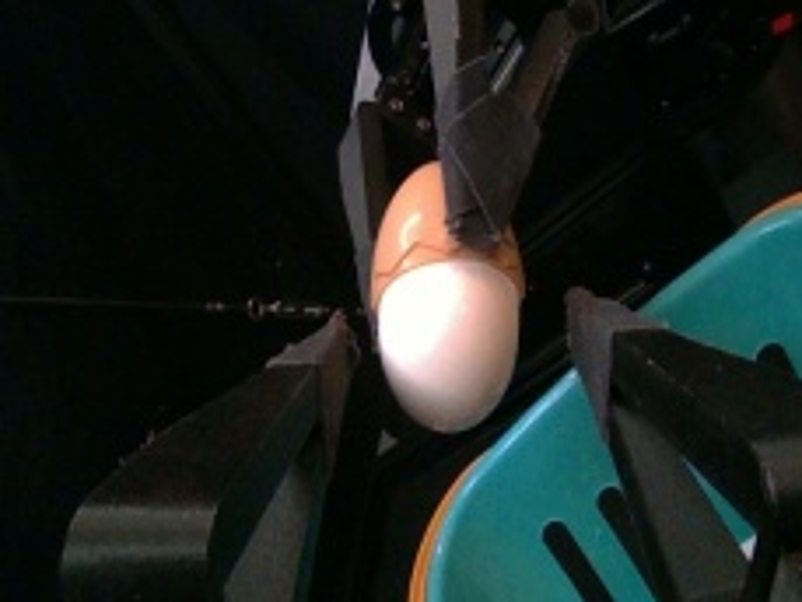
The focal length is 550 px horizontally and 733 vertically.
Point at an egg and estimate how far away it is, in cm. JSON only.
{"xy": [446, 309], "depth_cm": 14.6}
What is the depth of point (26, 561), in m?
0.382
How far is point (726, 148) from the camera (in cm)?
39.0
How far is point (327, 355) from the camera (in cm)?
12.5
